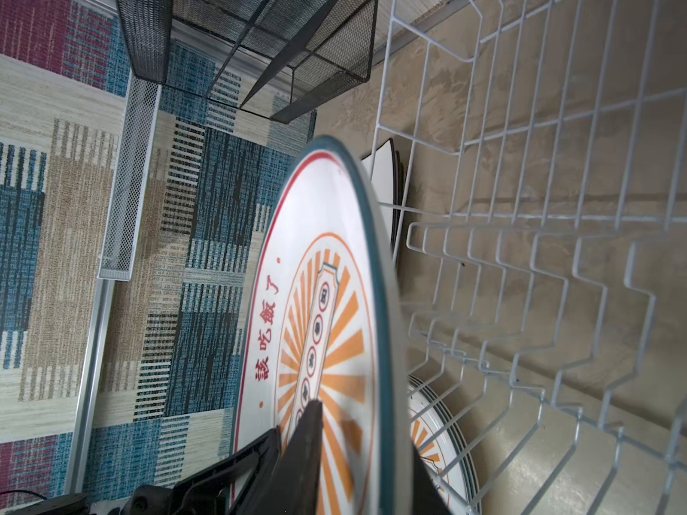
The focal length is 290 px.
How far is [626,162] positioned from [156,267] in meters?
0.807

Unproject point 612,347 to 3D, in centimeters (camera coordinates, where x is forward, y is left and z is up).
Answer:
(22.4, -21.3, -6.6)

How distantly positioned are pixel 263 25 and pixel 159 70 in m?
0.209

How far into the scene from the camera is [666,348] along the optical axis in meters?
0.199

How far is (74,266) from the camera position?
2.001 ft

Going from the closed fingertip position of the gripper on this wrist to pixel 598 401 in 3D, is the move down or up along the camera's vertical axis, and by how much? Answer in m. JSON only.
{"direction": "down", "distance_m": 0.059}

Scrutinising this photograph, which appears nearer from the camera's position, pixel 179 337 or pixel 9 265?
pixel 9 265

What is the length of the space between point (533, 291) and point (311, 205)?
0.243 m

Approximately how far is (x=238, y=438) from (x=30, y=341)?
643 millimetres

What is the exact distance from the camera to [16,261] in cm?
56.4

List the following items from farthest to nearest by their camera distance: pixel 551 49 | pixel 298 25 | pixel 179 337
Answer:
pixel 179 337 > pixel 298 25 > pixel 551 49

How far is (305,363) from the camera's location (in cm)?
15.2

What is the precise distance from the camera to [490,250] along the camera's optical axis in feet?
1.040

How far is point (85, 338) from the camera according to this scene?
2.082 ft

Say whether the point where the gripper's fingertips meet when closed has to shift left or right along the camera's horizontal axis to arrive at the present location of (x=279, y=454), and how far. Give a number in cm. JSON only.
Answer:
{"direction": "left", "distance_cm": 4.3}

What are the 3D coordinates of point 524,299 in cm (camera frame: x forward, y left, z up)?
(28.2, -17.9, -3.9)

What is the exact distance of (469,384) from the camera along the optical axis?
322mm

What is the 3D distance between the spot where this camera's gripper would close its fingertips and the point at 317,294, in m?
0.059

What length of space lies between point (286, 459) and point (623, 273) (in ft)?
0.924

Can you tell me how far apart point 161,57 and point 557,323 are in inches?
24.47

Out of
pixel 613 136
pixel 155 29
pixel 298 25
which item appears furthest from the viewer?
pixel 298 25

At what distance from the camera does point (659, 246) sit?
0.206 metres

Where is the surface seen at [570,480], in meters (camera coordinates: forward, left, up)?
(0.238, -0.190, -0.175)

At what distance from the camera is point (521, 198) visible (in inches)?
11.52

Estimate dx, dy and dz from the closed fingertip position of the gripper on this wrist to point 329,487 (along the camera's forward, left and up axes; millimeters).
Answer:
(2, 6, -22)

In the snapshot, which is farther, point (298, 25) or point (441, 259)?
point (298, 25)

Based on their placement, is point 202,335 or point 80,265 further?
point 202,335
